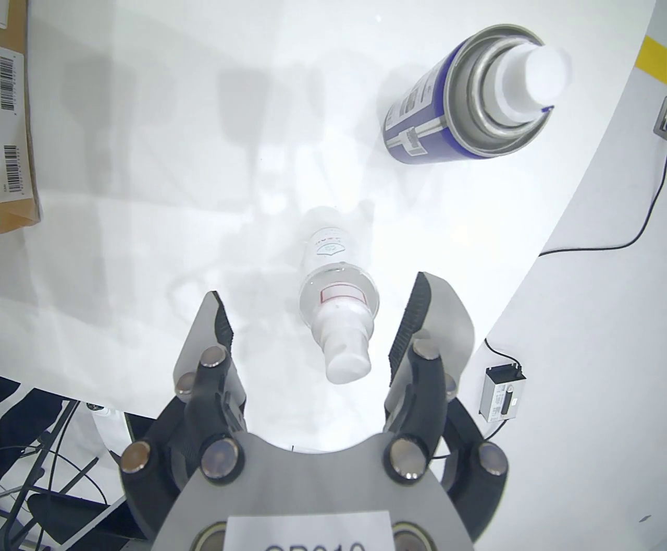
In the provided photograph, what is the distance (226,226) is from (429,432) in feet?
0.607

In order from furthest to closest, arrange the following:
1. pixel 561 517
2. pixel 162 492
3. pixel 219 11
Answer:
1. pixel 561 517
2. pixel 219 11
3. pixel 162 492

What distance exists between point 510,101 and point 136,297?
0.281m

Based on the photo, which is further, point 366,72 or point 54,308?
point 54,308

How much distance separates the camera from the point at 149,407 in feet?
0.890

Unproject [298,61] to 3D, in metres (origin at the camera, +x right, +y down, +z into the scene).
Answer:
(-0.018, -0.132, 0.156)

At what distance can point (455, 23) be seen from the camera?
148 mm

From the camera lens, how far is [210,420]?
6.7cm

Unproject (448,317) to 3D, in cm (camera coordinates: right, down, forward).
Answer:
(4.3, 1.8, 8.8)

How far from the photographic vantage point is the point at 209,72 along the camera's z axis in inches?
6.19

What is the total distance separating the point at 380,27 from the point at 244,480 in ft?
0.739

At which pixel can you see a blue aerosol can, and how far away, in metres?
[469, 94], 0.082 metres

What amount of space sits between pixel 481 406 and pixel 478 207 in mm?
1161

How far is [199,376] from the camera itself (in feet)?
0.254

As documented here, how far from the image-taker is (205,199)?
188 mm

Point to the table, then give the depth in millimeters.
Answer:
(157, 130), 170 millimeters

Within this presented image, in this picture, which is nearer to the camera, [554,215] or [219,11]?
[219,11]

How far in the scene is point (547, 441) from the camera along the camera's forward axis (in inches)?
45.85

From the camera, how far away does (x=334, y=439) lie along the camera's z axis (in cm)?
29.1
